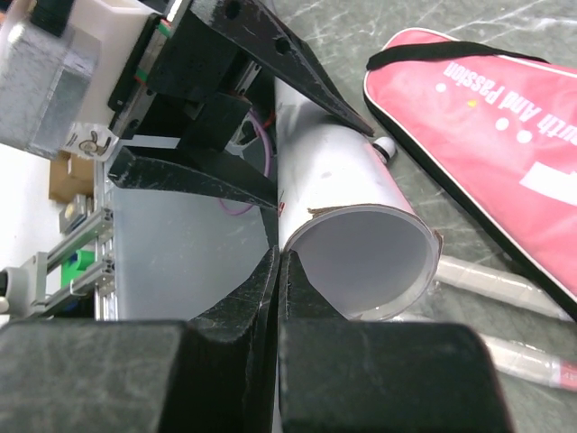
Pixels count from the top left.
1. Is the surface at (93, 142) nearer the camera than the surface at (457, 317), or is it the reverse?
It looks like the surface at (457, 317) is nearer.
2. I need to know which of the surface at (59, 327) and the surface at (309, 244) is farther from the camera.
The surface at (309, 244) is deeper.
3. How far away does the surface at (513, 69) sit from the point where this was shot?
The camera is 0.337 meters from the surface at (513, 69).
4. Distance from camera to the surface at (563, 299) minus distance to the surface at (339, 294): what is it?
That's about 0.098 meters.
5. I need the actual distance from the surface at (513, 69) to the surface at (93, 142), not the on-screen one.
The distance is about 0.788 meters.
